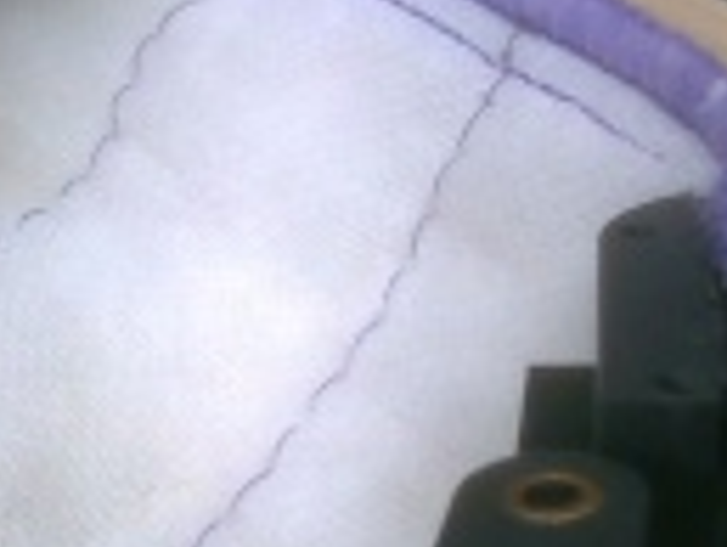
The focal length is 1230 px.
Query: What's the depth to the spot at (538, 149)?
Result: about 0.129 m
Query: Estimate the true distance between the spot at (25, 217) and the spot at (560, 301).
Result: about 0.079 m
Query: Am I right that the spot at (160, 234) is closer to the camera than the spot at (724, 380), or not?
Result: no
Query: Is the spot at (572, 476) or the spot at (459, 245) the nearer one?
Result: the spot at (572, 476)
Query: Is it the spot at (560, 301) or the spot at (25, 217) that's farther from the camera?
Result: the spot at (25, 217)
